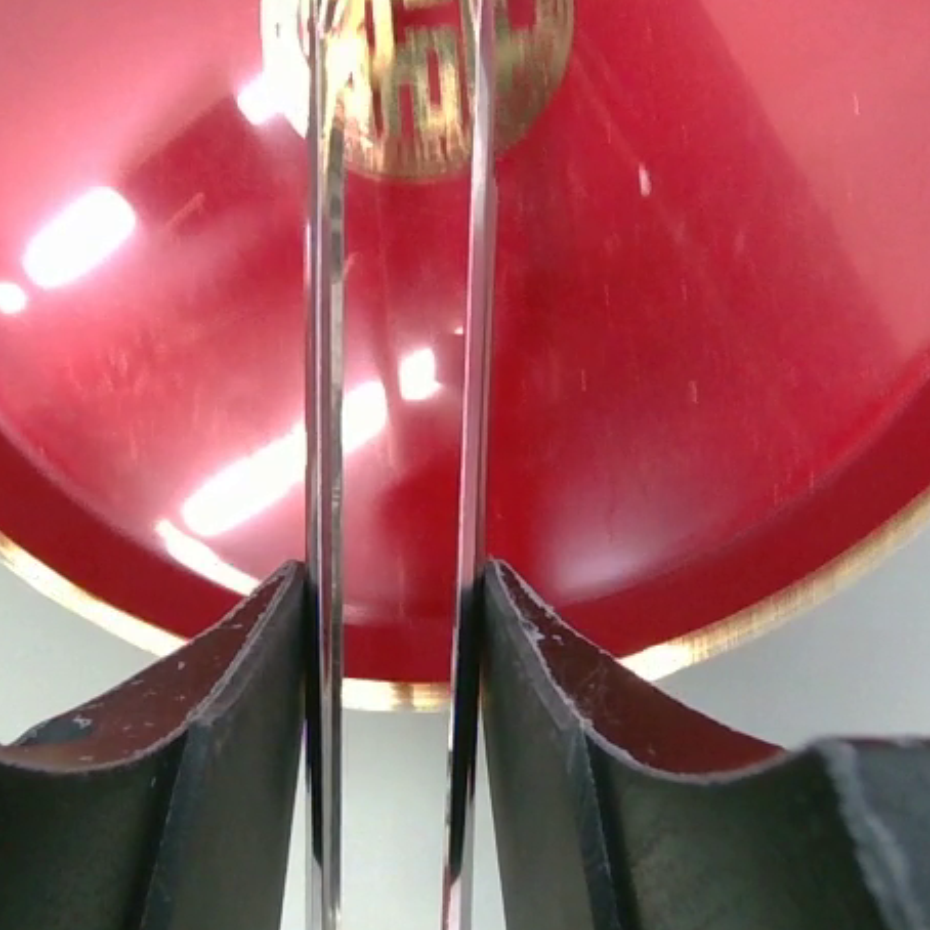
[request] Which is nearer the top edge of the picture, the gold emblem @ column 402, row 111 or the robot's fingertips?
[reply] The gold emblem @ column 402, row 111 is nearer the top of the picture than the robot's fingertips.
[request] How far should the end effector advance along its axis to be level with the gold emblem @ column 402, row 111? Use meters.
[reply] Looks like 0.10 m.
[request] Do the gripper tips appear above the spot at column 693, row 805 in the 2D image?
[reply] Yes.
